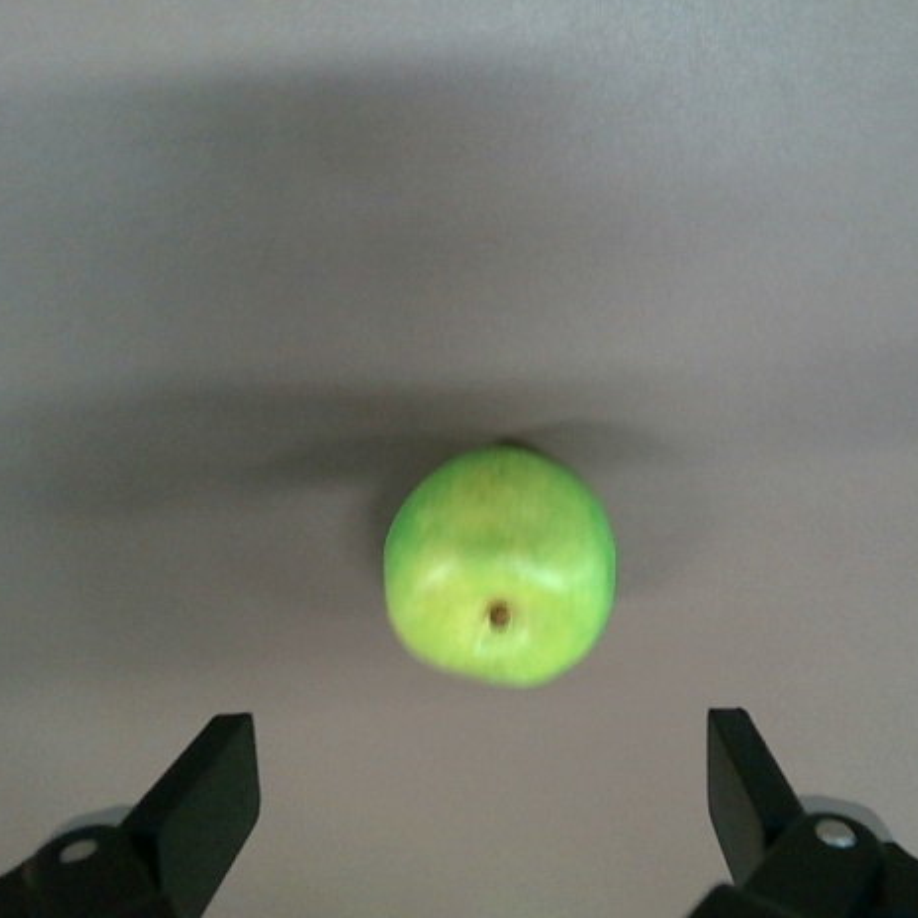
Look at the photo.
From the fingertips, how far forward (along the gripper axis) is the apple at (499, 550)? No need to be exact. 3 inches.
